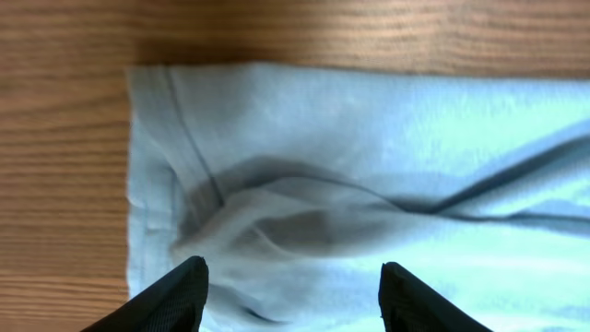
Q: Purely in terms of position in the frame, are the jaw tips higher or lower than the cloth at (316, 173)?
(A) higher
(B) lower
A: B
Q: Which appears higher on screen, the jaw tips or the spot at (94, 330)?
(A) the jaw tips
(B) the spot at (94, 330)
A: A
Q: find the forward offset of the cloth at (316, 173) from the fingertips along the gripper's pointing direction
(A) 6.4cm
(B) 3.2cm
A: A
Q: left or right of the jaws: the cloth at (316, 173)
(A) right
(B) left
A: A
